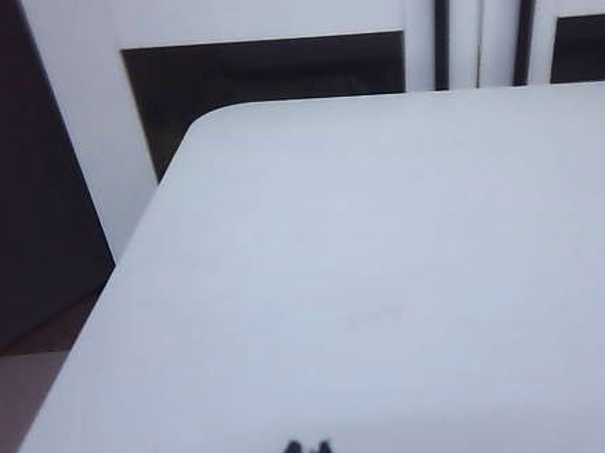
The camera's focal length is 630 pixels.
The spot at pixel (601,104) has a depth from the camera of 49 cm.
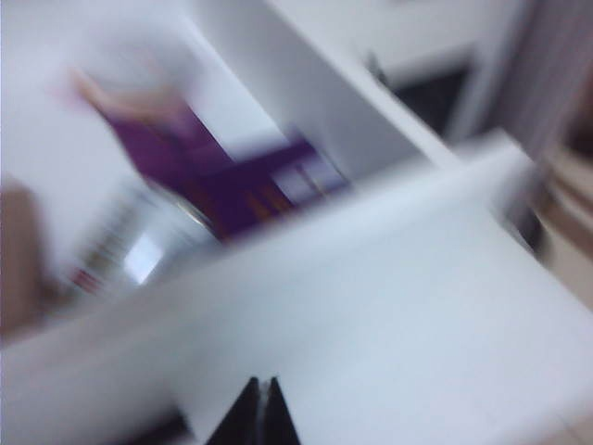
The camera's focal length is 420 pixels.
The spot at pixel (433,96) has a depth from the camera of 82 cm.
